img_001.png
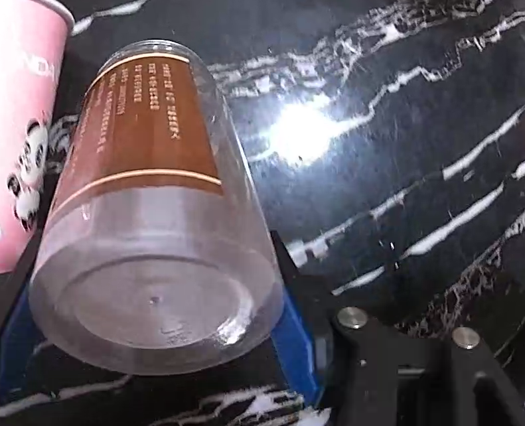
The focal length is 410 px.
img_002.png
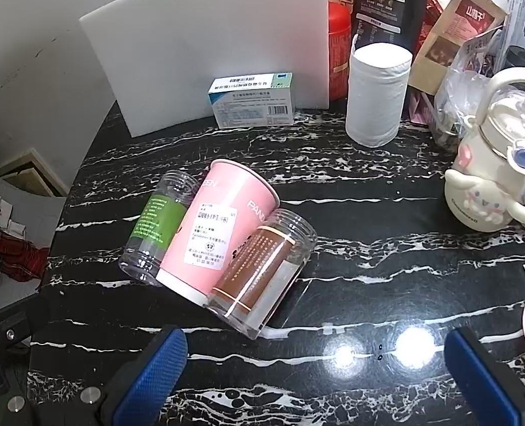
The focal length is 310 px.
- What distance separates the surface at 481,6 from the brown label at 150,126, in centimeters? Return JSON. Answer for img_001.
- {"estimate_cm": 26.6}
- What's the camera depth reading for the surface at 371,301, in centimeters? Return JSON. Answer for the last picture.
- {"estimate_cm": 29.3}
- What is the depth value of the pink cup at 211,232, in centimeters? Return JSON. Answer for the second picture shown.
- {"estimate_cm": 29.2}
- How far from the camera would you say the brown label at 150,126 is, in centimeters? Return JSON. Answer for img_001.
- {"estimate_cm": 10.4}
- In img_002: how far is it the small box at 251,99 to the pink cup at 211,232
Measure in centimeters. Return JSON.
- {"estimate_cm": 23.1}
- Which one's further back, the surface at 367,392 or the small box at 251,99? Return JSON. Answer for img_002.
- {"estimate": "small box at 251,99"}
